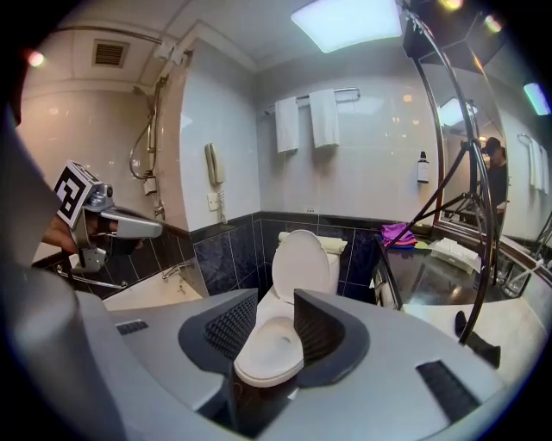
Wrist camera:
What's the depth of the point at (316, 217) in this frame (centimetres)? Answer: 82.0 cm
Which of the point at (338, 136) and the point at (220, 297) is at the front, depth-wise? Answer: the point at (220, 297)
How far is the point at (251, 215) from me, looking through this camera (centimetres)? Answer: 94.8 cm
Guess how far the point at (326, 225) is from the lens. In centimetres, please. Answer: 79.9 cm
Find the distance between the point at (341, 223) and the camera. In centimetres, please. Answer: 74.7 cm
